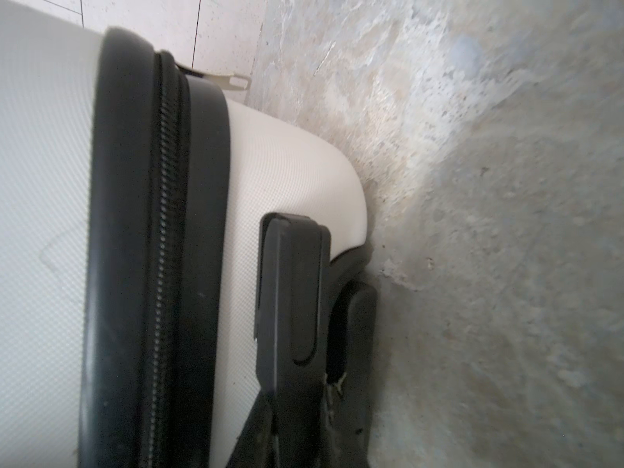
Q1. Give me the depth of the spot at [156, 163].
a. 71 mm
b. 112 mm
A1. a

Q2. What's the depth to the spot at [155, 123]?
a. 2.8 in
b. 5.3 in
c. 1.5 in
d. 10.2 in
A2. a

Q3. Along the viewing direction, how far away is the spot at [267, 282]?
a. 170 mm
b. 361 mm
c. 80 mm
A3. c

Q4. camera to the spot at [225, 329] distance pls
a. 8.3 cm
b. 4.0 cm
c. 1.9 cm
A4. a

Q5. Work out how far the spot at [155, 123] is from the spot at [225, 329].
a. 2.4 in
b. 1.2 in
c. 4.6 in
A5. a

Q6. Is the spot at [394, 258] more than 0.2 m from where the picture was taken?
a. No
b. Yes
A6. a

